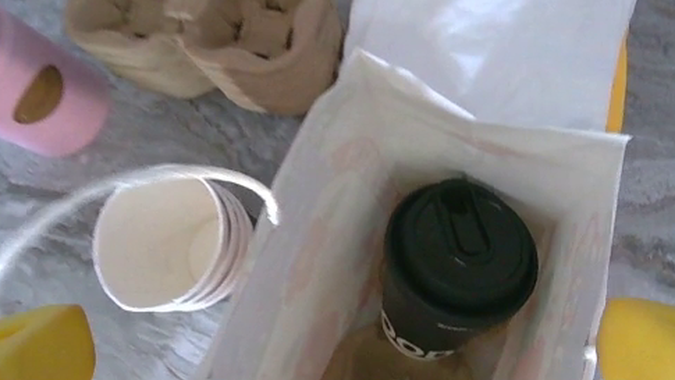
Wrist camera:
Would someone who claims the takeout coffee near x=462, y=254 lies left of the image centre be mistaken?
A: no B: yes
=> B
If something struck the takeout coffee near x=462, y=254 on its left as seen in the photo, would the takeout coffee near x=462, y=254 move toward the middle or the edge of the frame?
A: the middle B: the edge
=> B
